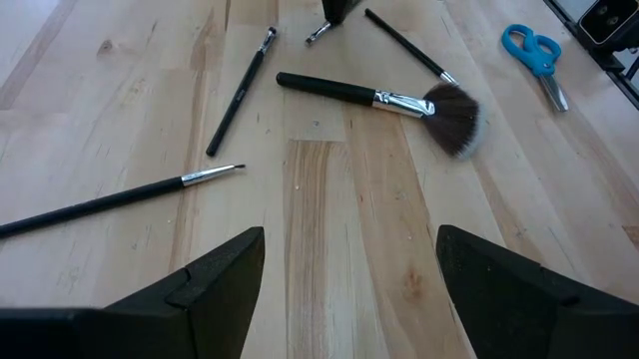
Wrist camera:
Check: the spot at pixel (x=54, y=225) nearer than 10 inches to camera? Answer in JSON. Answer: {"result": true}
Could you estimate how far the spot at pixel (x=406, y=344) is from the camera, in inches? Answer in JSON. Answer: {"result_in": 6}
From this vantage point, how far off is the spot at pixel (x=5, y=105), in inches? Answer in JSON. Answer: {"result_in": 8}
